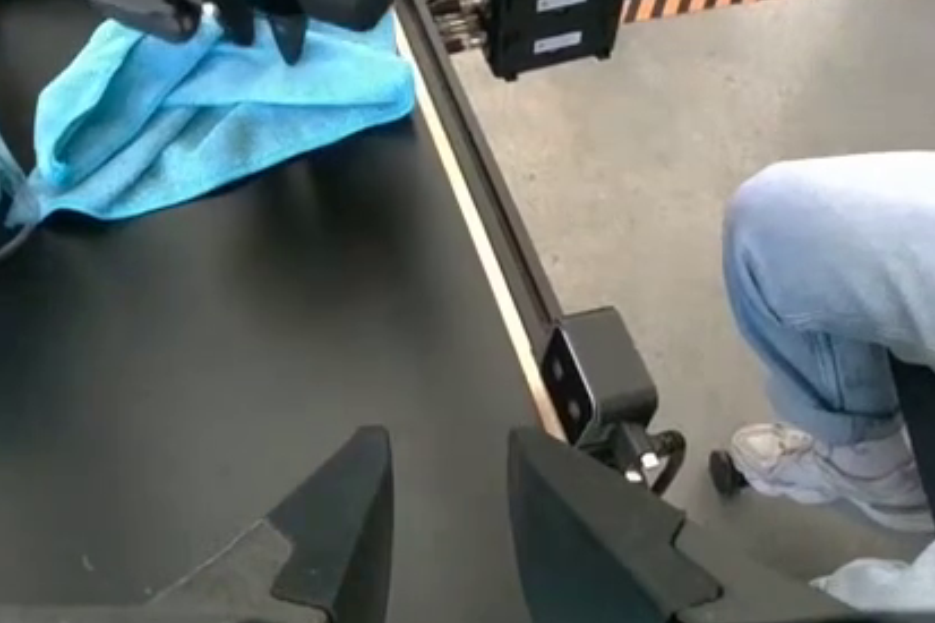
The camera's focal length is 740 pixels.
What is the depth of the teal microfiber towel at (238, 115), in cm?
40.5
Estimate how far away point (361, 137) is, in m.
0.419
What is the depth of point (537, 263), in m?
0.367
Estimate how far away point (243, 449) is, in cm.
33.0
